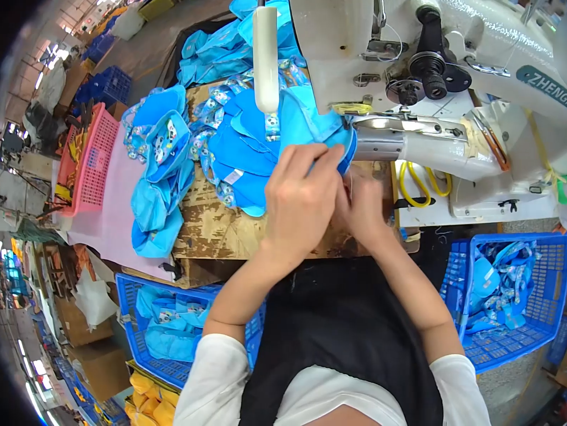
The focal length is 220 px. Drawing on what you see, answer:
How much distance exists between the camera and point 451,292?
51.1 centimetres

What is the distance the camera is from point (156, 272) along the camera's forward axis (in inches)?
23.52

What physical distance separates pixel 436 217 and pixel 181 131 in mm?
613

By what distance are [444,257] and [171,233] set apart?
0.764 metres

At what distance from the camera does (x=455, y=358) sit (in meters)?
0.182

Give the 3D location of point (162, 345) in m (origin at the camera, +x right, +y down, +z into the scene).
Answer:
(-0.571, 0.595, 0.747)

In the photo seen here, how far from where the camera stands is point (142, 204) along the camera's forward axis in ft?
1.804

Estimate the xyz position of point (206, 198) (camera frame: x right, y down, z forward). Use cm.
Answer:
(-21.4, -4.0, 57.3)

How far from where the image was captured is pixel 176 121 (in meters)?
0.484

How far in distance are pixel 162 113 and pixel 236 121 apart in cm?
28.2

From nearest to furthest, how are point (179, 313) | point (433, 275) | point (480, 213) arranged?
point (480, 213) → point (433, 275) → point (179, 313)

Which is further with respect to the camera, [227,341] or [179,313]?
[179,313]

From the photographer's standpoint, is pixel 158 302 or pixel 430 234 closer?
pixel 430 234

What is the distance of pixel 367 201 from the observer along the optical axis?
266 mm

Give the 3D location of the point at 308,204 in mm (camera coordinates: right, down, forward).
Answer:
(23, -8, 200)

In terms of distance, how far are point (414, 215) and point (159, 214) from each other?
610 mm

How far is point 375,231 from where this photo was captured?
0.923ft

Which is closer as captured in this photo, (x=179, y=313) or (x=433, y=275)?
(x=433, y=275)

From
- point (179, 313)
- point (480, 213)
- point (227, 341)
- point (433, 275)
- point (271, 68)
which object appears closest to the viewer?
point (271, 68)

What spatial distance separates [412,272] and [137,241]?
0.694m

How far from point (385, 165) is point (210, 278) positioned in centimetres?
60.9

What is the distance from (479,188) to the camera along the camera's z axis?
0.250m

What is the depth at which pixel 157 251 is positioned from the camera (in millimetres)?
529
